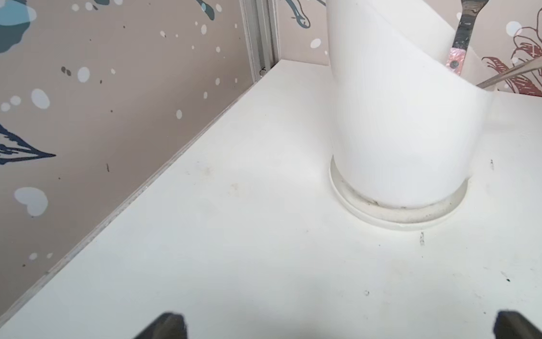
The Euclidean distance from the surface at (183, 4) to the surface at (65, 227) measures 0.249 meters.
Along the camera's viewing axis, the surface at (65, 227) is 0.342 meters out.
The distance from the camera to the surface at (158, 156) is 0.410 meters.
The surface at (122, 220) appears at a camera distance of 0.297 meters.
Looking through the camera, the surface at (393, 58) is about 0.149 meters away.
The depth of the surface at (504, 29) is 0.358 meters.
The straight-line distance between the surface at (504, 29) and the surface at (122, 220) is 0.473 meters.
